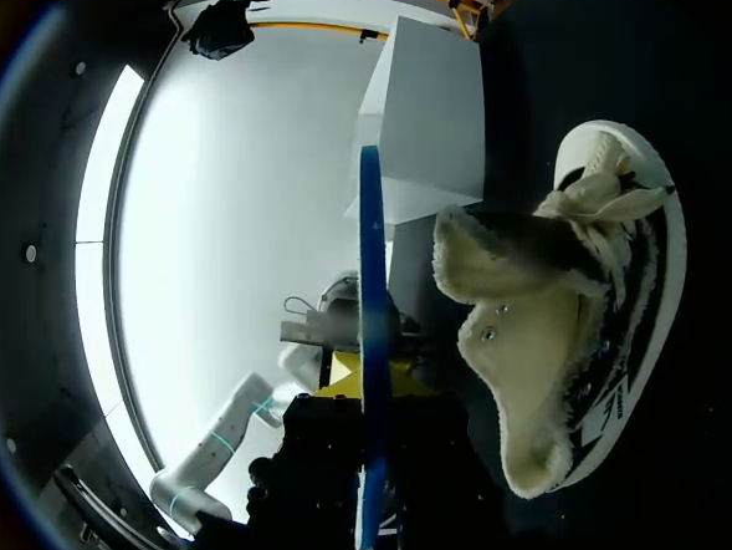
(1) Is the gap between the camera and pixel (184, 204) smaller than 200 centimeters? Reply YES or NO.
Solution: YES
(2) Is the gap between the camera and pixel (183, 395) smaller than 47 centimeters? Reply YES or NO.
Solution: NO
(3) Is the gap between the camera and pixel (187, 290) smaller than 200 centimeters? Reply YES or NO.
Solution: YES
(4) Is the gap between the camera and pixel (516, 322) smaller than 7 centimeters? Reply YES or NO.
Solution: NO
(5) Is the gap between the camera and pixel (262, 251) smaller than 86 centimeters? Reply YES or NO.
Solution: NO
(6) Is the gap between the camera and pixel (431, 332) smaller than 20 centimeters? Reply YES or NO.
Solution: NO
